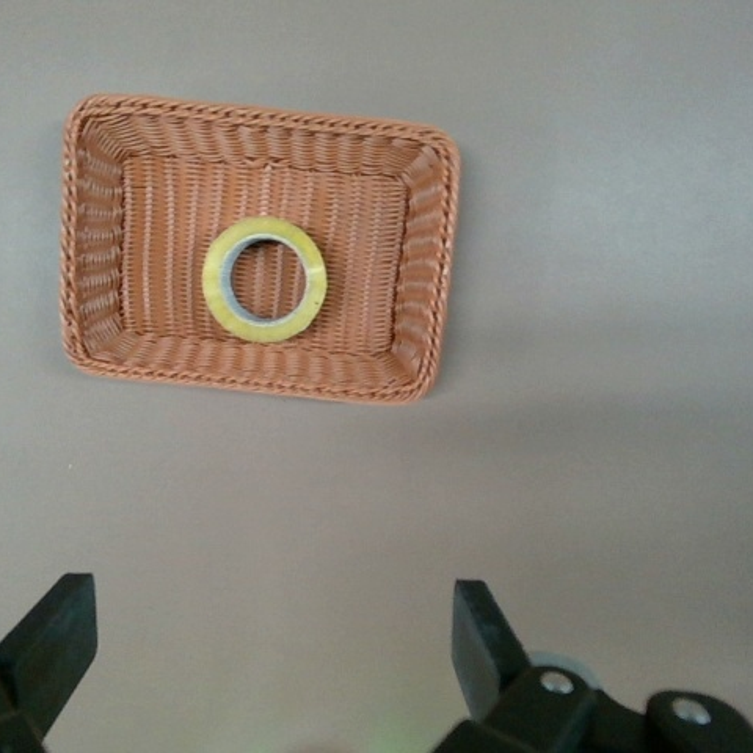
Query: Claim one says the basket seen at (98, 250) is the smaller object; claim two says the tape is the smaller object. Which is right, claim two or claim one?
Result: Claim two
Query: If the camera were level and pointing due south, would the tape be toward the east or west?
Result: East
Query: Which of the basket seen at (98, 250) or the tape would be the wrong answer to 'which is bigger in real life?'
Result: The tape
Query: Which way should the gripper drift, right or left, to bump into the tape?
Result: Left
